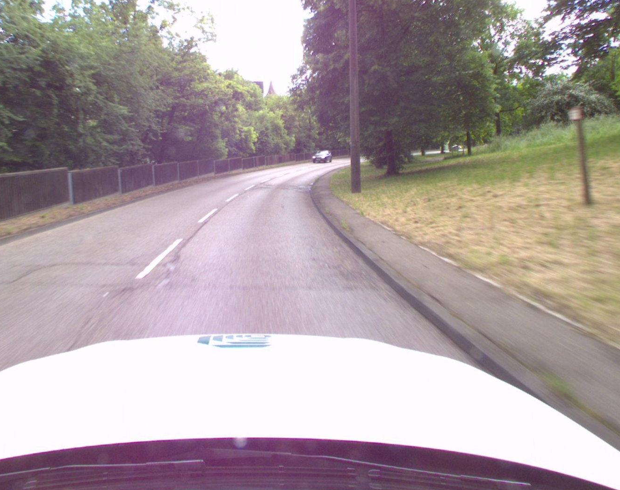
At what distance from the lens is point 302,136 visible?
214 ft

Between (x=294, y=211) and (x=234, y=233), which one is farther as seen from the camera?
(x=294, y=211)

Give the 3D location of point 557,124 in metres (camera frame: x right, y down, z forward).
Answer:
(18.59, -9.42, 37.94)

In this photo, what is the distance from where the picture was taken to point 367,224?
1057 centimetres

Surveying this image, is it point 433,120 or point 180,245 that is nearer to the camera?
point 180,245

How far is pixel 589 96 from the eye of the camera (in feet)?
142

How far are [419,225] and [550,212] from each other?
2.14 meters

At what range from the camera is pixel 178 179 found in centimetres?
2379

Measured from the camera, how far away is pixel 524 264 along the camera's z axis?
6.19 meters

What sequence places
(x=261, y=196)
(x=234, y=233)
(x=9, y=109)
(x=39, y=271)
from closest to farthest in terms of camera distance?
(x=39, y=271), (x=234, y=233), (x=9, y=109), (x=261, y=196)

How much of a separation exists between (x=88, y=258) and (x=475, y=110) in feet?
70.1

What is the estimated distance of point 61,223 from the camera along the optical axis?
1037 centimetres

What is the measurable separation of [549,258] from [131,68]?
1679cm

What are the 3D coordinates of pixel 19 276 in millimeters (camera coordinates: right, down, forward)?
(-3947, 463, 5728)

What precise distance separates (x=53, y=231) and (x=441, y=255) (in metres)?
7.97

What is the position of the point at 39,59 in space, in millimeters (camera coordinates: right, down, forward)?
(-9362, -6221, 13541)

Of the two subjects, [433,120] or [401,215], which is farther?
[433,120]

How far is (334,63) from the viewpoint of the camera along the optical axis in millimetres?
21567

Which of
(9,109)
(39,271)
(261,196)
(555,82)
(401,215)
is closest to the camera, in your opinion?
(39,271)

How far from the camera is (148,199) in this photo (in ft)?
56.4

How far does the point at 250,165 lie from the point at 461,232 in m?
34.9

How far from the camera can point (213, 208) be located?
47.5ft

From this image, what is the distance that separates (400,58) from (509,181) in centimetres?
1182
